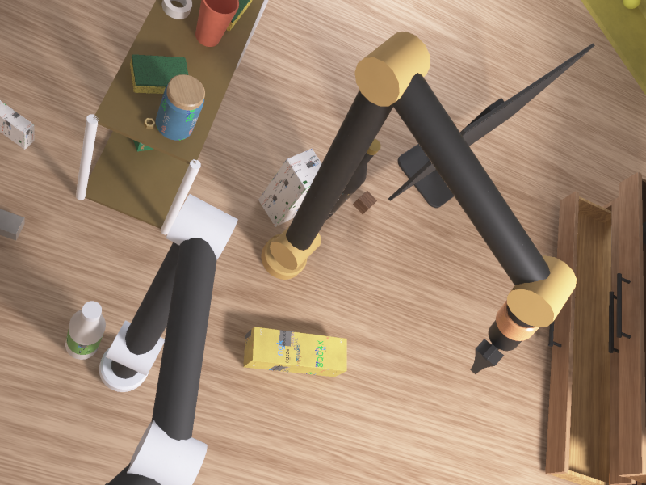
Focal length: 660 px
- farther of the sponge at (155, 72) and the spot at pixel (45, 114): The spot at pixel (45, 114).
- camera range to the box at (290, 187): 1.4 m.
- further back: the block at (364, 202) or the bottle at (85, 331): The block.
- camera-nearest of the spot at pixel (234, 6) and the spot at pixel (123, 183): The spot at pixel (234, 6).
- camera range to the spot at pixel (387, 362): 1.5 m.
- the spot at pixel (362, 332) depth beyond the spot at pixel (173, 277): 0.6 m.
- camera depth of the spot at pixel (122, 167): 1.4 m.
